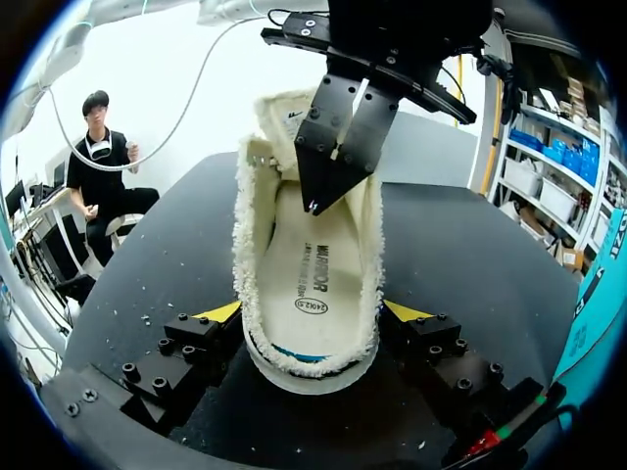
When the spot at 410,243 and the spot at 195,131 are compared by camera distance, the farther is the spot at 195,131.
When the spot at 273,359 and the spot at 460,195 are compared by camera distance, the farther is the spot at 460,195.
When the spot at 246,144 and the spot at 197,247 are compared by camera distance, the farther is the spot at 197,247.
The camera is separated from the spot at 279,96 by 0.12 m.
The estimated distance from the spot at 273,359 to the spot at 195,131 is 1.61 m.
